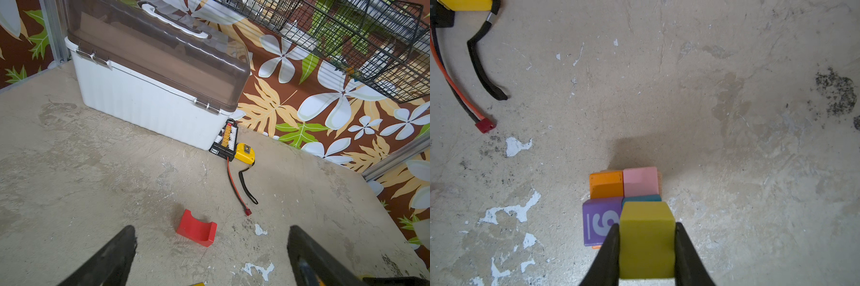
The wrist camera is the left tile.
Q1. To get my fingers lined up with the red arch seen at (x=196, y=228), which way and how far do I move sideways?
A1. 2.3 cm to the left.

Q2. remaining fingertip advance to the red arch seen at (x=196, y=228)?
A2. 13.0 cm more.

